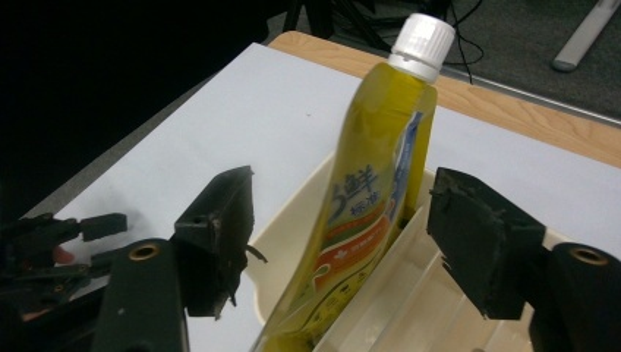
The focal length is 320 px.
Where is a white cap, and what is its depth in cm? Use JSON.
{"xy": [421, 47], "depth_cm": 12.6}
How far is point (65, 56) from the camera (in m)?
0.89
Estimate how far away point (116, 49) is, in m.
0.98
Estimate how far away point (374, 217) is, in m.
0.16
